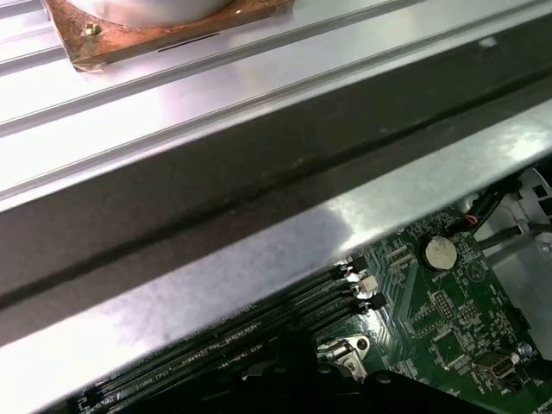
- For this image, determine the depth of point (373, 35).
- About 261 mm.
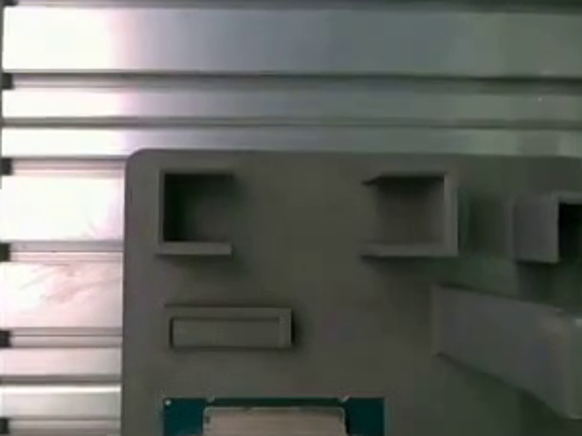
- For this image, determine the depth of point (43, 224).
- About 342 mm.
